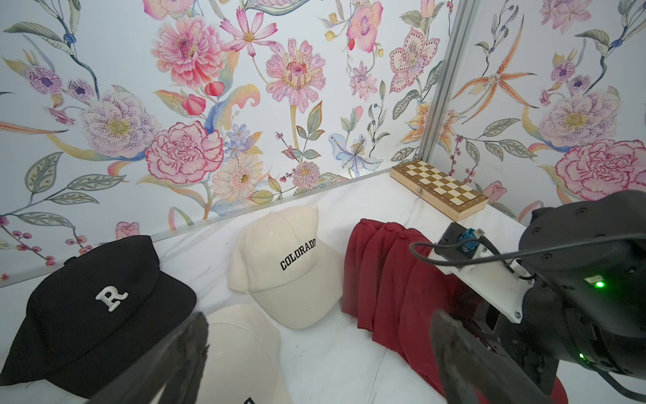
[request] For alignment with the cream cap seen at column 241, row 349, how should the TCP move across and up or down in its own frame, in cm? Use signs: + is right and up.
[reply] [-8.9, -17.2]
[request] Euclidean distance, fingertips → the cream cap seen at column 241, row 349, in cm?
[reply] 21.4
